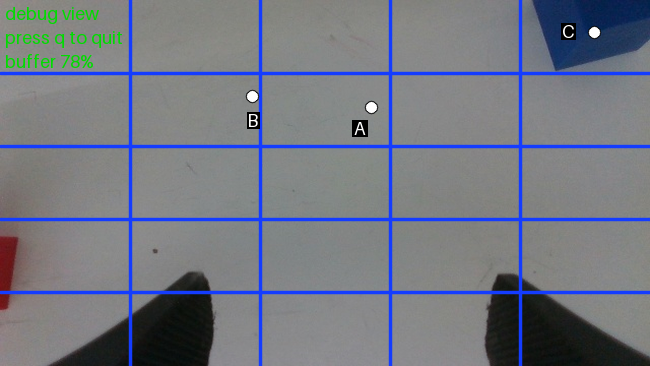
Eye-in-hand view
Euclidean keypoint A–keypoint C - 0.128 meters
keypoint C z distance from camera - 0.237 meters
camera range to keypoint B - 0.319 meters
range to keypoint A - 0.302 meters
